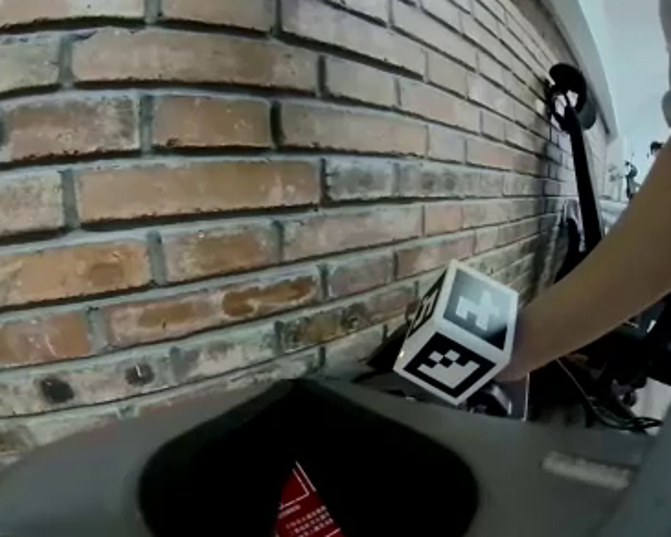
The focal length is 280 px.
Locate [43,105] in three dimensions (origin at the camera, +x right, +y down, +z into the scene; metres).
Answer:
(-0.220, -0.125, 0.120)

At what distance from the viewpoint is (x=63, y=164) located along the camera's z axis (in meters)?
0.145

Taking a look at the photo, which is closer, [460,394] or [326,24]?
[460,394]

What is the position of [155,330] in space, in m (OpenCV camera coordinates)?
(-0.169, 0.062, 0.227)

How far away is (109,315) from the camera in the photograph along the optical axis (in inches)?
7.77

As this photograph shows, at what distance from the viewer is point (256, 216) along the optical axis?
10.26 inches

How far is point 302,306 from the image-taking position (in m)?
0.326

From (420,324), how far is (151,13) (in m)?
0.346

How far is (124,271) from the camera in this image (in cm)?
19.7

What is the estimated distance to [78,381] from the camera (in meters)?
0.189

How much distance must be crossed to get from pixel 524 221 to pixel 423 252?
48.7 cm

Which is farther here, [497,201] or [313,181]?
[497,201]

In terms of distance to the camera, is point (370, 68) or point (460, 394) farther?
point (370, 68)

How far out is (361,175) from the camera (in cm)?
32.7

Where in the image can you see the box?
[313,525]

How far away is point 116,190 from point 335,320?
29.0cm

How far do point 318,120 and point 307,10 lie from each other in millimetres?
127

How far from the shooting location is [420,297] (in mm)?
470
